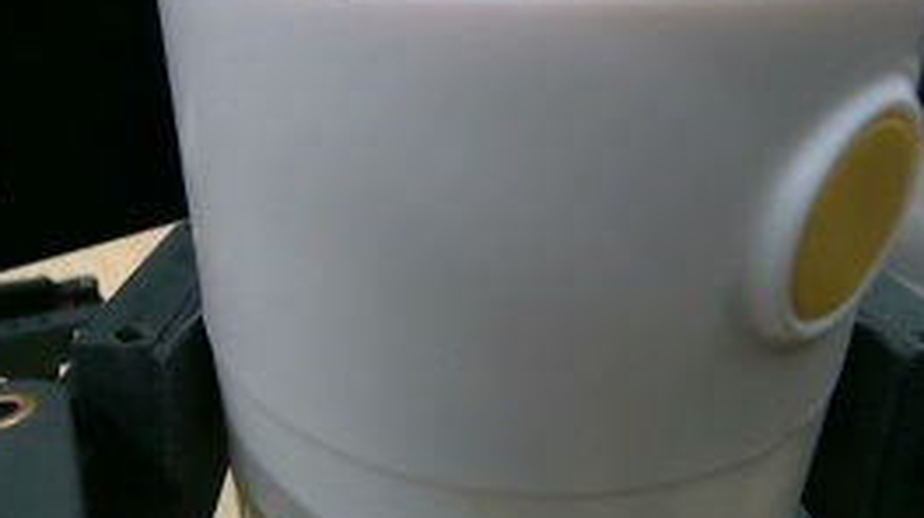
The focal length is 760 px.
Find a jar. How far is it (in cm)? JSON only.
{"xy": [519, 218], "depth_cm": 4.9}
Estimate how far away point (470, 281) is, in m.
0.051
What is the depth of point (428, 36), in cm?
4.4
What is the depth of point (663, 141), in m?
0.046
